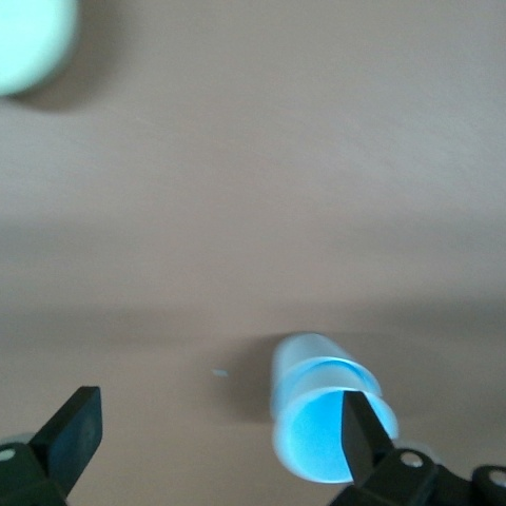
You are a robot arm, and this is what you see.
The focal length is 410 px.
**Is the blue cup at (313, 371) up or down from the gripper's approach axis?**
down

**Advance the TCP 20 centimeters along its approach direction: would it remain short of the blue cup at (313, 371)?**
no

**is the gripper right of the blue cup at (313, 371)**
no

